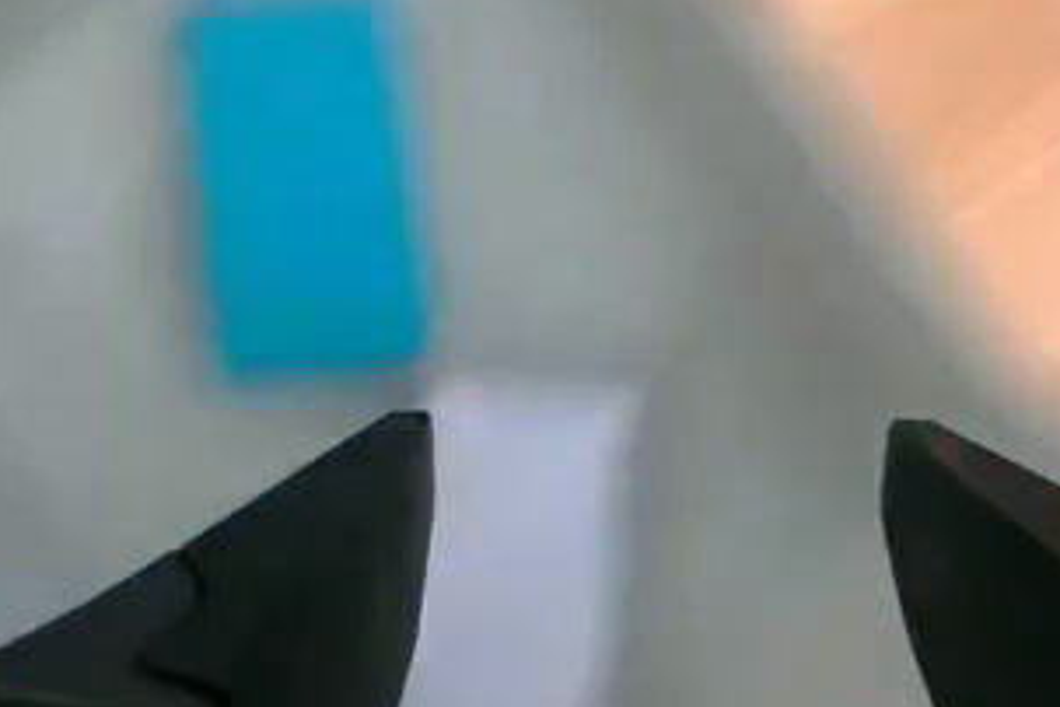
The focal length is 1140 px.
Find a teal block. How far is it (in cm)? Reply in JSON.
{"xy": [299, 180], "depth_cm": 17.8}
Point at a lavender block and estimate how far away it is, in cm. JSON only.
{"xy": [512, 554], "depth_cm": 20.3}
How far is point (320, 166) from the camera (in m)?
0.18
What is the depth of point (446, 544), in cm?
20.0
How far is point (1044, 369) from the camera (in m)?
0.23
